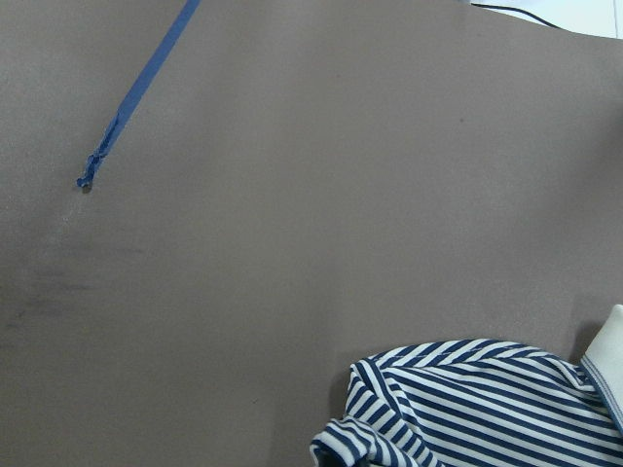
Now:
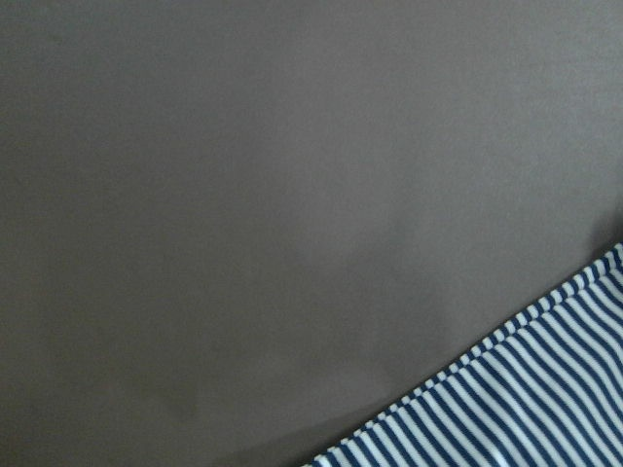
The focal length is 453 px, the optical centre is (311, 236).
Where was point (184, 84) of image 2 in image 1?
out of view
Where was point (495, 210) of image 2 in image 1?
out of view
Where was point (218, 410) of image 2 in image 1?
out of view
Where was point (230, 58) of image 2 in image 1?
out of view
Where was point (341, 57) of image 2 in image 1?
out of view
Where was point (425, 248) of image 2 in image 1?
out of view
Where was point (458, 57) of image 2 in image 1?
out of view
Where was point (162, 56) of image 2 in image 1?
out of view
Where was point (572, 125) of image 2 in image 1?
out of view
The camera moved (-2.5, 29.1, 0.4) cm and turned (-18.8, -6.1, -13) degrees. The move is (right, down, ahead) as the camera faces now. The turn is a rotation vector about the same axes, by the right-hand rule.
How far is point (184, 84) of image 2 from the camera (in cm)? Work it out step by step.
Match in image 1: out of view, so can't triangulate
Depth ≈ 19.7 cm
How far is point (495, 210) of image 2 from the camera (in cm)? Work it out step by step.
Match in image 1: out of view, so can't triangulate
Depth ≈ 19.9 cm
